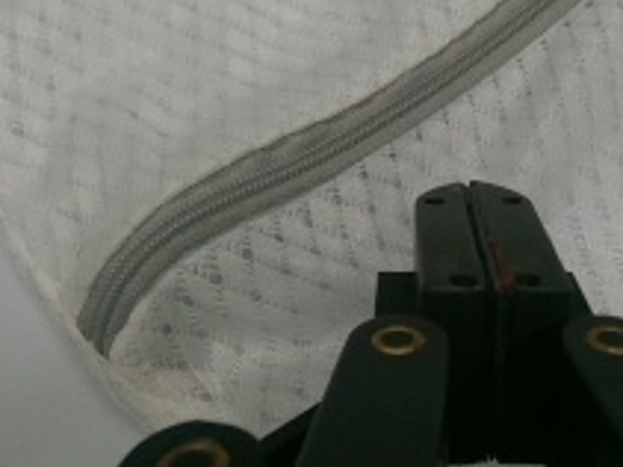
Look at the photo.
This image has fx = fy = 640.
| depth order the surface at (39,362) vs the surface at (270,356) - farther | The surface at (39,362). |
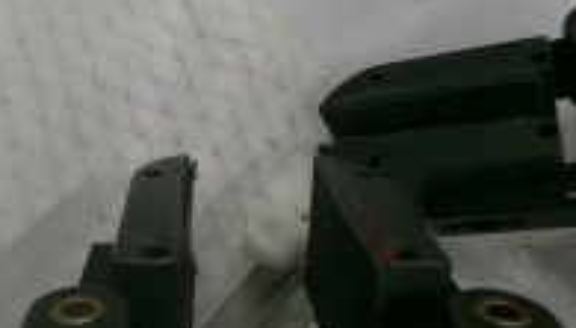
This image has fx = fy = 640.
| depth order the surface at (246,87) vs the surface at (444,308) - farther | The surface at (246,87). |
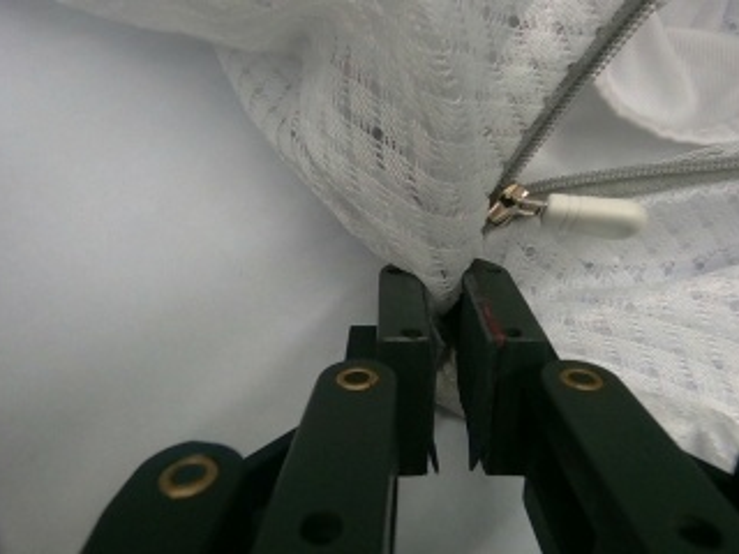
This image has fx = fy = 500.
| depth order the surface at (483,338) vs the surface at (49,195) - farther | The surface at (49,195). |
